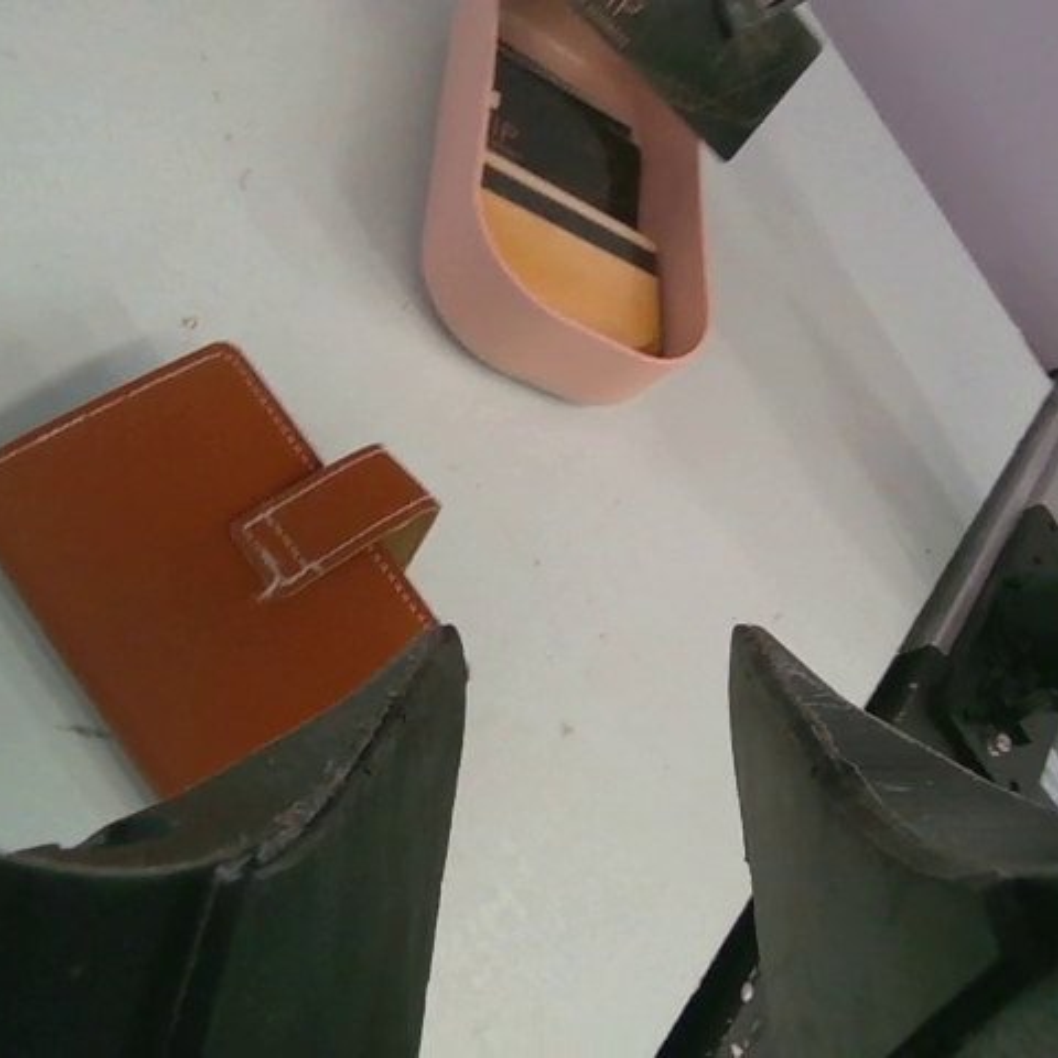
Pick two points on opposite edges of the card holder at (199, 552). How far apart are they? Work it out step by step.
Real size ≈ 7.3 cm
Opposite edges: (56, 648), (337, 461)
Size in the image = √((337 - 56)² + (648 - 461)²) = 338 px
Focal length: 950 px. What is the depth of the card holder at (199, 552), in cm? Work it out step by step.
Depth = focal length × real size / size in the image = 950 × 7.3 / 338 = 20.5 cm
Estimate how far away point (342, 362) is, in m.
0.29
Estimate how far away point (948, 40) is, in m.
0.65
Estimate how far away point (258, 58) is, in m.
0.31
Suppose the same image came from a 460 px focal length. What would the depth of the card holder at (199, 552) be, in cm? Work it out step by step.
Depth = focal length × real size / size in the image = 460 × 7.3 / 338 = 9.9 cm
